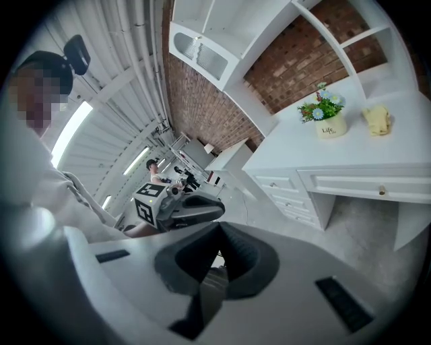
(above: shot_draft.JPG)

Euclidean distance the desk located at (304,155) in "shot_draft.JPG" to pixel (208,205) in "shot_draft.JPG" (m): 0.41
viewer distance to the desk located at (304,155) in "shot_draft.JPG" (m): 0.34
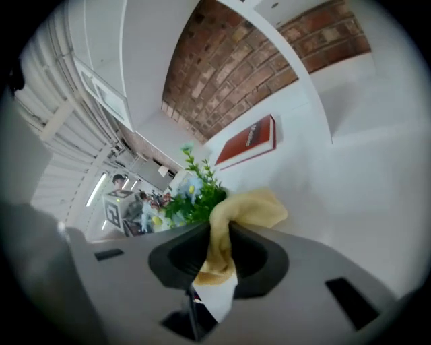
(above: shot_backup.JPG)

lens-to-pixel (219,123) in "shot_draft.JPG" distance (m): 1.58
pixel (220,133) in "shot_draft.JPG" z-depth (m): 1.79
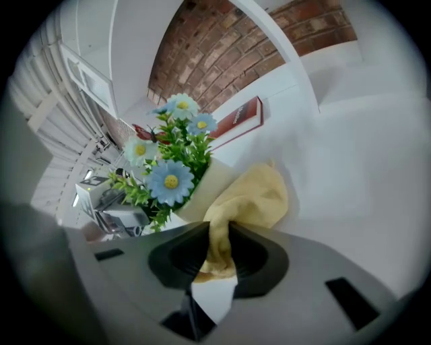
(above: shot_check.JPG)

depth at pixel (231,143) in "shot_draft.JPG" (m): 1.84
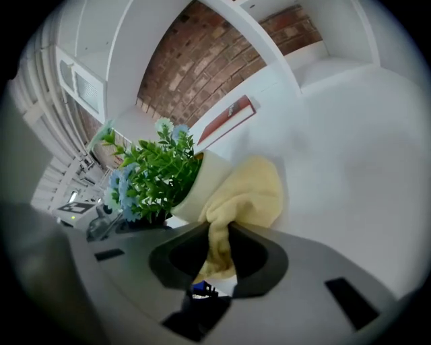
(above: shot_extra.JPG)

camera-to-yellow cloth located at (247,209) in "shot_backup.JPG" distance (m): 0.11
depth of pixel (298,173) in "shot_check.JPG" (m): 0.12
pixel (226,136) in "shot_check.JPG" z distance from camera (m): 0.32
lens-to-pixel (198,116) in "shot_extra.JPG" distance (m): 0.62
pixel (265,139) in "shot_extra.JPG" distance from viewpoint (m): 0.20
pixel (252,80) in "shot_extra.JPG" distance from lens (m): 0.34
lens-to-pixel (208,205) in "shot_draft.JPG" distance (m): 0.20
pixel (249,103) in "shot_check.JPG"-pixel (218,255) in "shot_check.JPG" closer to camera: pixel (218,255) in "shot_check.JPG"
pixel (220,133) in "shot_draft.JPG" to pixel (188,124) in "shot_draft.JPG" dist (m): 1.11
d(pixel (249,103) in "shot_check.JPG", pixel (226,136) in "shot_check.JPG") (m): 0.15
